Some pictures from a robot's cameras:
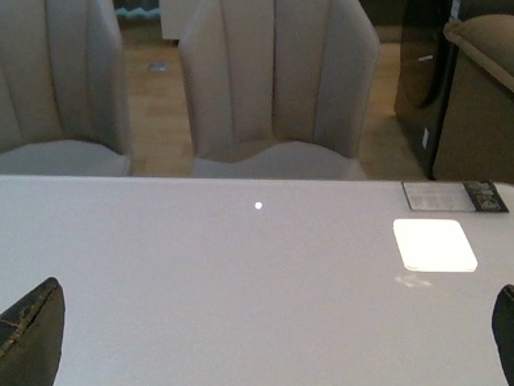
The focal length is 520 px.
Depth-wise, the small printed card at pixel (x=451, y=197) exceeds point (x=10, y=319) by 69.8 centimetres.
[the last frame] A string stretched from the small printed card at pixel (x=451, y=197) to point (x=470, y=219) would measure 5.3 centimetres.
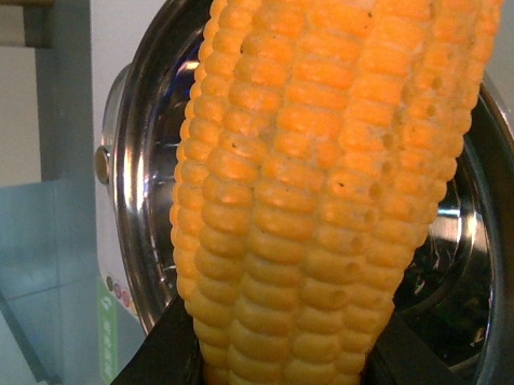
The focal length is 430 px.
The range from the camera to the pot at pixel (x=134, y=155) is 28.9 centimetres.
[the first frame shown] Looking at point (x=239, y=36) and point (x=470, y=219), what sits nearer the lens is point (x=470, y=219).
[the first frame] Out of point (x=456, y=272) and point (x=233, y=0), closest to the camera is point (x=456, y=272).
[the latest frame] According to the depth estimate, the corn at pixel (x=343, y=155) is 6.2 centimetres from the camera.
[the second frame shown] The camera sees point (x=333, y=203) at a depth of 6.3 centimetres.
